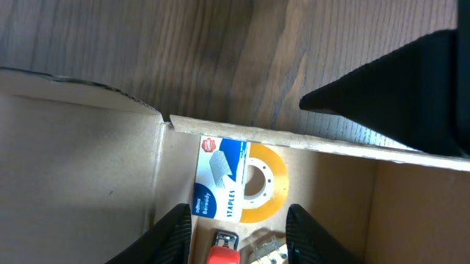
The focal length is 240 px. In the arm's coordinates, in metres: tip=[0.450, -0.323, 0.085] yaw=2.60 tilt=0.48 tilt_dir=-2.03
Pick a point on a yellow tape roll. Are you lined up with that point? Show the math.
Yellow tape roll: pixel (253, 215)
Where the gripper would land: (238, 188)
Gap right in the image ≈ 0.010 m
Gap up in the image ≈ -0.022 m
Image right, in the arm's axes = (cos(yaw), sin(yaw)) = (cos(2.60), sin(2.60)) = (-0.857, 0.516)
Image up, in the arm's axes = (-sin(yaw), cos(yaw)) = (-0.516, -0.857)
Move = gap right × image right + gap up × image up = 0.010 × (-0.857, 0.516) + (-0.022) × (-0.516, -0.857) = (0.003, 0.024) m
New position = tip + move = (0.450, -0.323) + (0.003, 0.024) = (0.453, -0.299) m
Length of the move = √(0.003² + 0.024²) = 0.024 m
Lined up (within 0.02 m)? 0.024 ≥ 0.02, so no
